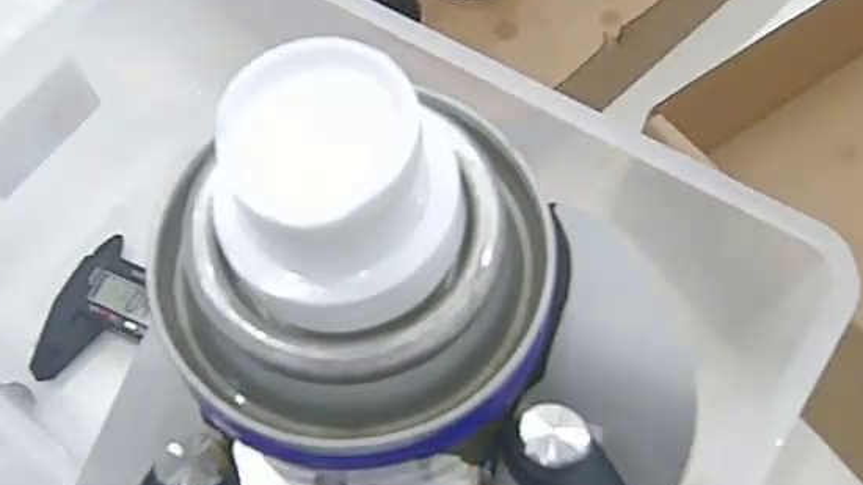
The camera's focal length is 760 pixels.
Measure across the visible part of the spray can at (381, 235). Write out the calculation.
Real span ~ 4.5 cm
Edge pixels: (245, 445), (464, 108)
Span in the image = sqrt((464 - 245)**2 + (445 - 108)**2) = 402 px
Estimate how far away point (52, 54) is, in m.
0.293
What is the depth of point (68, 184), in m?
0.338
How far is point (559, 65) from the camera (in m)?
0.388
